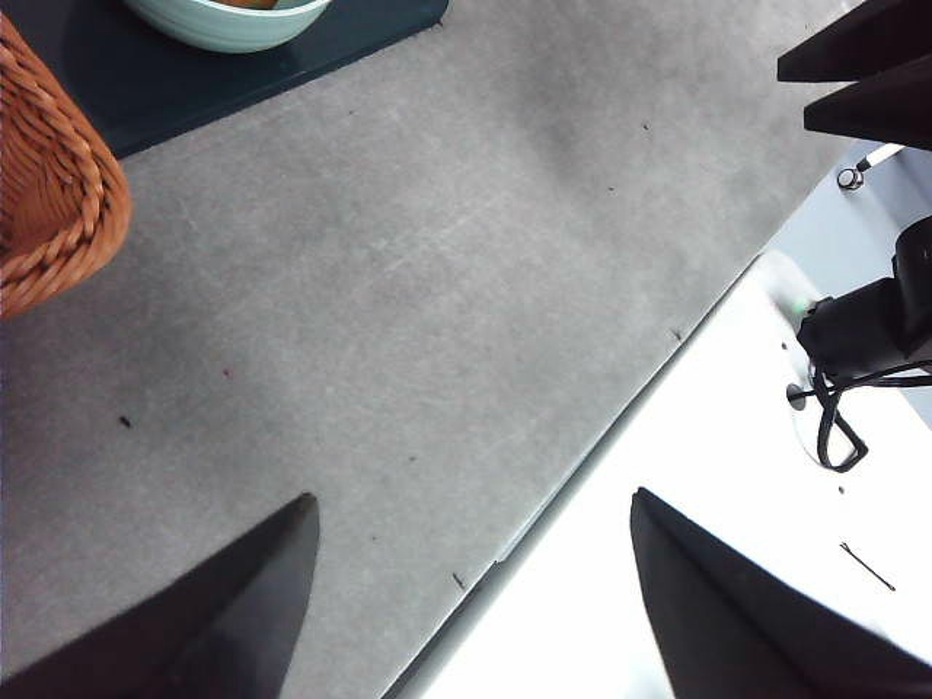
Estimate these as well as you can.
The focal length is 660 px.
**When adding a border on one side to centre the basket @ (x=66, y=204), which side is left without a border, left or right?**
right

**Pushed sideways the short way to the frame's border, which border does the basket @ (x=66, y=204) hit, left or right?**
left

